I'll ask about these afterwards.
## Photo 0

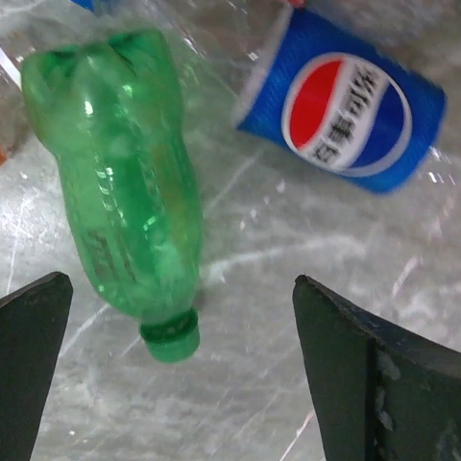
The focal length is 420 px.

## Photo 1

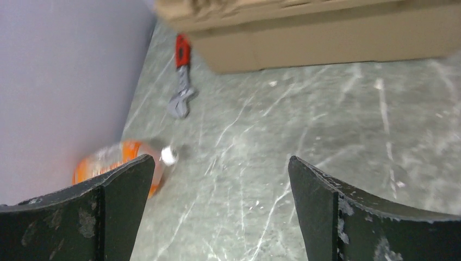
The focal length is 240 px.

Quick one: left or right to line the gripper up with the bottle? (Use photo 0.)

left

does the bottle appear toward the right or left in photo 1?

left

